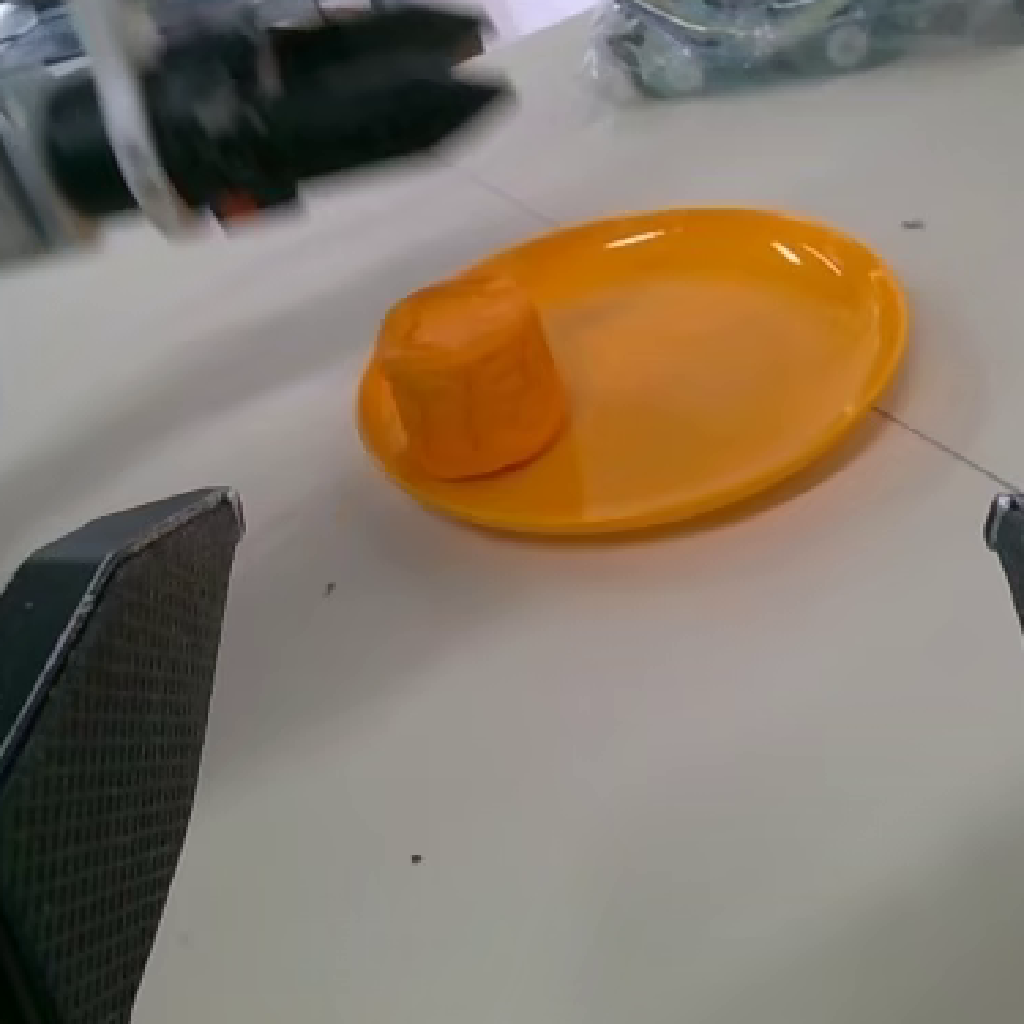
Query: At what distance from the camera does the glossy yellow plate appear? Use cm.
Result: It's 37.9 cm away.
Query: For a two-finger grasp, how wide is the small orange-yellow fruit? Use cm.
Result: roughly 5.4 cm
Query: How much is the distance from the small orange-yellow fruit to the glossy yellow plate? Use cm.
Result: Approximately 11.1 cm.
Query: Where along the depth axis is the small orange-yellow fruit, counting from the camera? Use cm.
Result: 34.6 cm from the camera.
